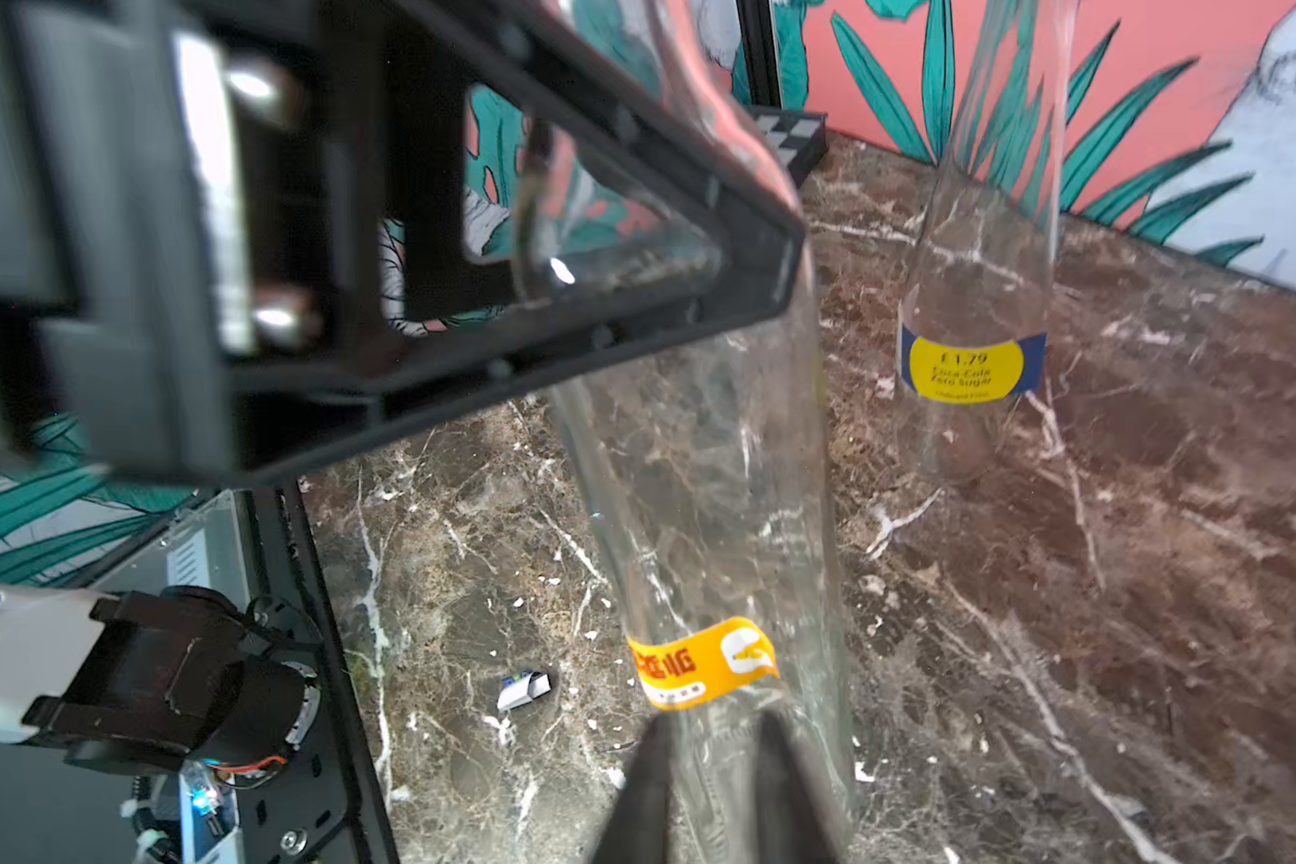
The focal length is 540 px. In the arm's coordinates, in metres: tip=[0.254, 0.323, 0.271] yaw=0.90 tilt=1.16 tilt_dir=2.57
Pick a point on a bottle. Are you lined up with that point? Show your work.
Bottle: pixel (977, 293)
Where the gripper would land, going straight down: (812, 845)
Error right in the image ≈ 0.113 m
Error up in the image ≈ 0.193 m
Image right, in the arm's axes = (cos(yaw), sin(yaw)) = (cos(0.90), sin(0.90)) = (0.622, 0.783)
Image up, in the arm's axes = (-sin(yaw), cos(yaw)) = (-0.783, 0.622)
Move = error right × image right + error up × image up = 0.113 × (0.622, 0.783) + 0.193 × (-0.783, 0.622) = (-0.081, 0.209) m
Goal = tip + move = (0.254, 0.323) + (-0.081, 0.209) = (0.173, 0.532) m
Distance to move = √((-0.081)² + 0.209²) = 0.224 m
Lined up (within 0.02 m)? 0.224 ≥ 0.02, so no
